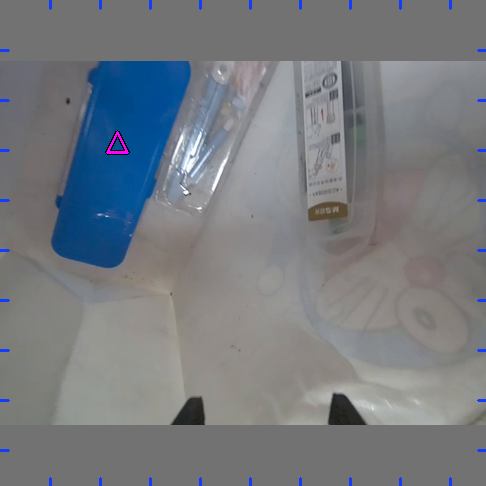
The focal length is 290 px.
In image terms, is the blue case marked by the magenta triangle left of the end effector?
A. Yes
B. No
A
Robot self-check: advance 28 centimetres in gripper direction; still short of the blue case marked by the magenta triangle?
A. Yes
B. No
B
